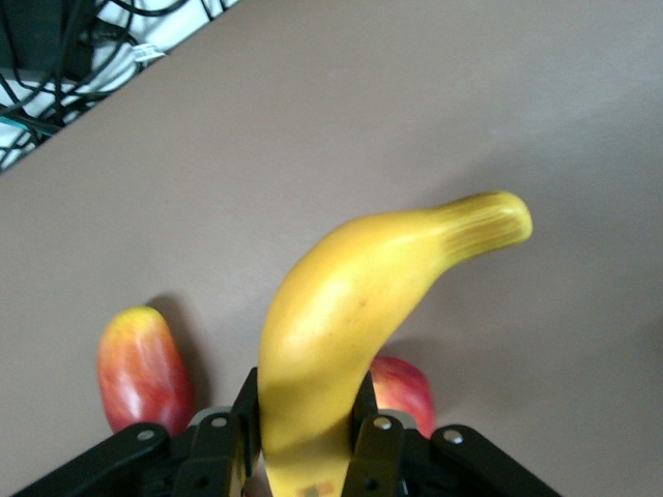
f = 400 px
How much distance separates the camera from the yellow banana near column 352, row 312 in metres? Return JSON.
Answer:
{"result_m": 0.12}
Depth of pixel column 18, row 52 from the viewer in metres? Return JSON.
Answer:
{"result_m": 0.33}
If I'm looking through this camera, how far away is pixel column 386, row 25 in metres? Return JSON.
Answer:
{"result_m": 0.30}
Camera-wise, pixel column 361, row 292 or pixel column 522, row 56, which is closer? Return JSON.
Answer:
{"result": "pixel column 361, row 292"}
How far off is pixel column 591, row 158 from whoever took this picture in metres? Return JSON.
Answer:
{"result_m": 0.29}
Along the viewing direction, how far away is pixel column 555, row 416 in metres? Return JSON.
Answer:
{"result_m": 0.31}
